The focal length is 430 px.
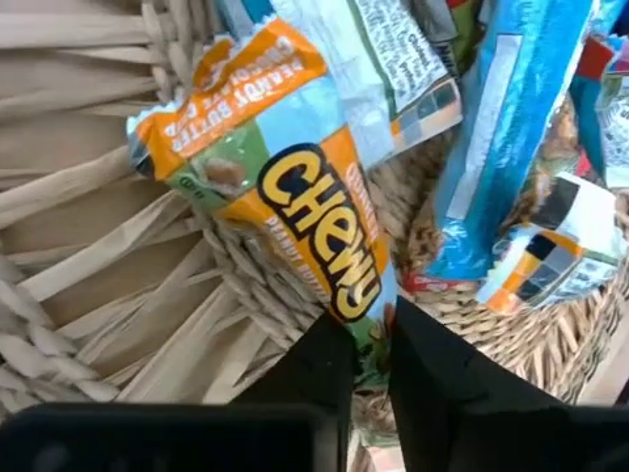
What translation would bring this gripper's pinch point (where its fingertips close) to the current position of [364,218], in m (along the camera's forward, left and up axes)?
(-0.027, 0.000, 0.024)

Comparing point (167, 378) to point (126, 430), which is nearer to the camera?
point (126, 430)

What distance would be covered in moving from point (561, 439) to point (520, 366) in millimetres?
184

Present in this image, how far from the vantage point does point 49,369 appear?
0.077 meters

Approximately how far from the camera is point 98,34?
0.075 m

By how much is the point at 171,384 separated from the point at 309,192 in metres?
0.055

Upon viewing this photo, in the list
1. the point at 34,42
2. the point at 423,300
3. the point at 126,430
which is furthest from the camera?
the point at 423,300

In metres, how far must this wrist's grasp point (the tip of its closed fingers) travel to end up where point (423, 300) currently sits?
0.044

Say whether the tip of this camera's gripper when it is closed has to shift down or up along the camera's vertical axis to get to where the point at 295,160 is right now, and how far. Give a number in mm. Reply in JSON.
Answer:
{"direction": "up", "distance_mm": 33}

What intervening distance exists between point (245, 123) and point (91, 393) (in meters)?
0.061

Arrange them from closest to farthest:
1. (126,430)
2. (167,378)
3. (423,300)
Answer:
(126,430) < (167,378) < (423,300)

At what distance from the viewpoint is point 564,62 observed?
0.103 metres

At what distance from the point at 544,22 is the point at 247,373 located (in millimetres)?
110

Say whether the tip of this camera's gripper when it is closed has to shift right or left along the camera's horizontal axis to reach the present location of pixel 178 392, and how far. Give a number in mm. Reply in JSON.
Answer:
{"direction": "left", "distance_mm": 40}

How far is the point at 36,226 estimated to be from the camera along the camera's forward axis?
7.6cm

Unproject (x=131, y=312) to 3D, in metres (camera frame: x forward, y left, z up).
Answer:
(0.086, 0.037, -0.016)

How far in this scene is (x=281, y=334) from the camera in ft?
0.365

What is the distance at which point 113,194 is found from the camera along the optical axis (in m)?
0.083

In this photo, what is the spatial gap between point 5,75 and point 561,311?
23.3 centimetres

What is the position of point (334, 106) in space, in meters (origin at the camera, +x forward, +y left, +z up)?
(0.076, -0.004, 0.023)

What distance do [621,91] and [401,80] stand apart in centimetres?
9.4

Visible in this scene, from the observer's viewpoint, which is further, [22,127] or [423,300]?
[423,300]

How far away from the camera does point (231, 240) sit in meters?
0.098

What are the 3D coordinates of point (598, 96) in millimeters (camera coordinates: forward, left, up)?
(134, -89, 44)

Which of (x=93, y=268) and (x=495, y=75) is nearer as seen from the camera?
(x=93, y=268)

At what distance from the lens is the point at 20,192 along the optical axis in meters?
0.071

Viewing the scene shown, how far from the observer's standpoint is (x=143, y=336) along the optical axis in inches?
3.50
